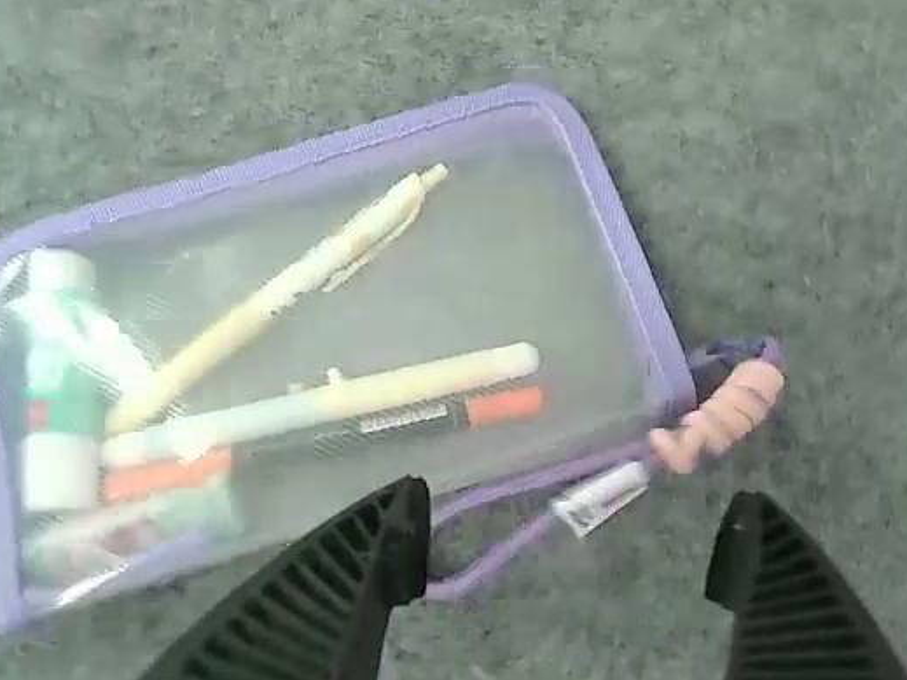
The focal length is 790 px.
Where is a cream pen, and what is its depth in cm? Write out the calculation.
Position in the image: (273, 298)
Edges: (106, 430), (446, 173)
Span in the image = √((446 − 106)² + (430 − 173)²) = 426 px
Real span ≈ 14.2 cm
Distance = focal length × real span ÷ span in the image = 790 × 14.2 ÷ 426 = 26.3 cm
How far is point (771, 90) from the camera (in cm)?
29.4
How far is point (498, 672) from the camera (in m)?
0.25
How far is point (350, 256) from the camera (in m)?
0.27
